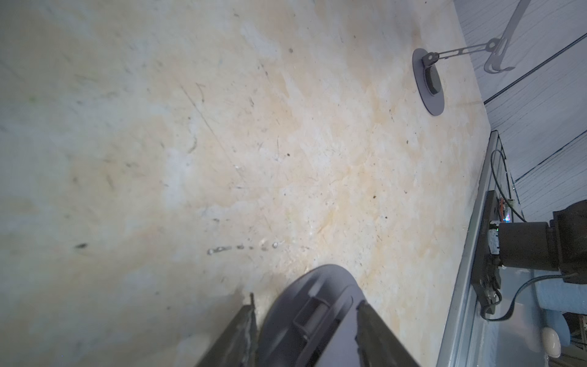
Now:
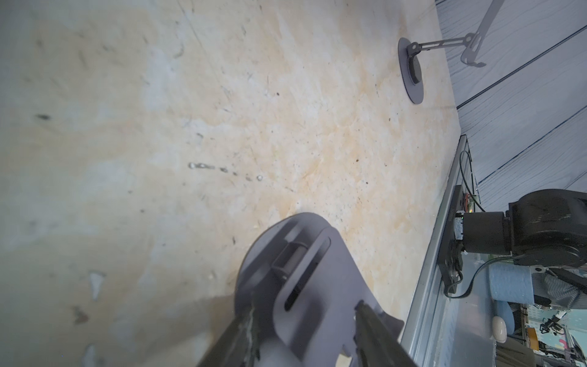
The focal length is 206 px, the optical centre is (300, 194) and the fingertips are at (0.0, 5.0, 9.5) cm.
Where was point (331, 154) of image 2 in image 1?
[346, 199]
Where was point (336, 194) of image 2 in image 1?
[353, 239]
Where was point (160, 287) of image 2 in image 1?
out of view
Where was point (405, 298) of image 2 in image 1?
[436, 329]
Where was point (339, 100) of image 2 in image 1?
[351, 140]
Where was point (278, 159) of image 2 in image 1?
[292, 220]
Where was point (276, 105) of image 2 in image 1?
[287, 166]
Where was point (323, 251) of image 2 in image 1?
[347, 309]
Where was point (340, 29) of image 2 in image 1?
[348, 65]
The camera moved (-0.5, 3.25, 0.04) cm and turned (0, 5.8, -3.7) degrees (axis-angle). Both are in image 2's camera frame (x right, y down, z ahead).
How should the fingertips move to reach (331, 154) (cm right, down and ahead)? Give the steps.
Match in image 1: (346, 199)
Lens distortion: small
With the camera's turn undone = (346, 199) rotated by (0, -5.8, 3.7) degrees = (324, 201)
Disparity in y = 201 − 154 = 47 px
Pixels from centre = 201 − 194 = 7 px
Depth = (focal length × move down − pixels from centre × move ahead) ÷ disparity = (206 × 3.25 − 7 × 0.04) ÷ 47 = (669.5 − 0.28) ÷ 47 = 669.22 ÷ 47 = 14.2 cm
Right of the camera ≈ 2.1 cm
Down from the camera ≈ -2.6 cm
From the fingertips = (right, down, depth) − fingertips = (2.1, -2.6, 14.2) − (0.0, 5.0, 9.5) = (2.1, -7.6, 4.7) cm
Between the fingers? no
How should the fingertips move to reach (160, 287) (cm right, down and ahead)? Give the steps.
Match in image 1: out of view, so can't triangulate
Estimated depth ≈ 7.6 cm
Right of the camera ≈ -5.2 cm
Down from the camera ≈ 3.2 cm
From the fingertips = (right, down, depth) − fingertips = (-5.2, 3.2, 7.6) − (0.0, 5.0, 9.5) = (-5.2, -1.8, -1.9) cm
Between the fingers? no
